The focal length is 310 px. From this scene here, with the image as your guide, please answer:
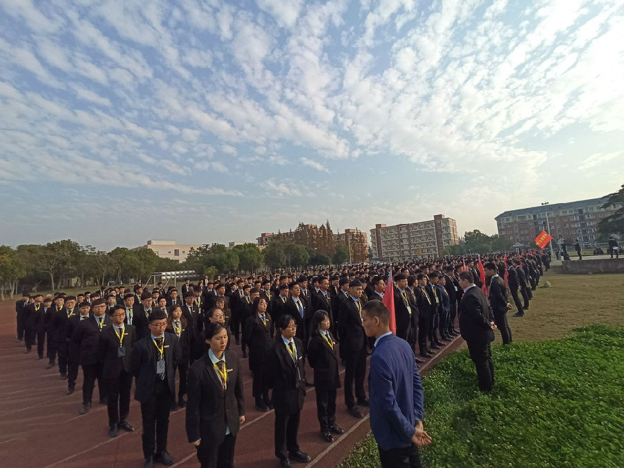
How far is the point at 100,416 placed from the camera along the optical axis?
5.29m

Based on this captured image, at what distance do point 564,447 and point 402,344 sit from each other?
2605mm

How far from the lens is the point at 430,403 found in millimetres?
4703

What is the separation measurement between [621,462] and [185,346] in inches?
245

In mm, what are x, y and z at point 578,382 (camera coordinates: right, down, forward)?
(4139, 2303, 4766)

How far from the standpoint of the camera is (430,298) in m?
8.18

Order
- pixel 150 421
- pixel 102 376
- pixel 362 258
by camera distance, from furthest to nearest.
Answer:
pixel 362 258, pixel 102 376, pixel 150 421

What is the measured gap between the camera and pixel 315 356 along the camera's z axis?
166 inches

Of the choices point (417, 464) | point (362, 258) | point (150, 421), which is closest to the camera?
point (417, 464)

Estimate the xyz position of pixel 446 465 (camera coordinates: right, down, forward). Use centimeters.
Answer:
(149, 257, 340)

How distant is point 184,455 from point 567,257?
3147 centimetres

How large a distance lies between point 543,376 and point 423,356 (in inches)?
106

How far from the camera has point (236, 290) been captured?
1047 cm

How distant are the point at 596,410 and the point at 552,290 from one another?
14205mm

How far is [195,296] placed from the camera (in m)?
8.73

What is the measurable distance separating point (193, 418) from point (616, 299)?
49.5 feet

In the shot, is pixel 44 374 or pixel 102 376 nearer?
pixel 102 376

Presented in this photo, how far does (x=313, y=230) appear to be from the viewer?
67438 mm

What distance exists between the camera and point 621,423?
146 inches

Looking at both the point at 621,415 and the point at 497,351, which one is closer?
the point at 621,415

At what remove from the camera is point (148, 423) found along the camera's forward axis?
371 cm

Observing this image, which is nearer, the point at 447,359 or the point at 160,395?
the point at 160,395

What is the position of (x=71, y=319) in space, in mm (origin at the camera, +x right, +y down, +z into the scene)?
(-5510, 1966, 7020)
